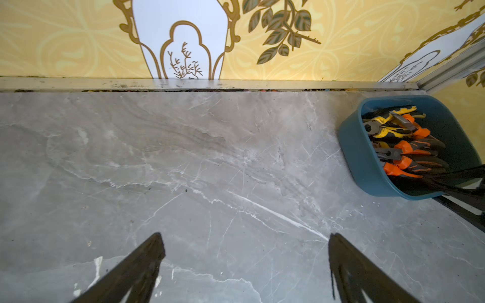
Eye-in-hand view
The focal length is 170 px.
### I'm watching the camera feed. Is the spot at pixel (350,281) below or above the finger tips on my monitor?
In the image, the spot at pixel (350,281) is below the finger tips.

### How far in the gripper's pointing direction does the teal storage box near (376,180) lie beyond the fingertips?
It's 148 millimeters.

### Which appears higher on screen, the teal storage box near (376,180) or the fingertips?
The teal storage box near (376,180) is higher in the picture.

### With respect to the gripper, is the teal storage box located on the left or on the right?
The teal storage box? right.

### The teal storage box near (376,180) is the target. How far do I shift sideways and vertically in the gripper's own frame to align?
You'd move 204 millimeters right and 74 millimeters down.

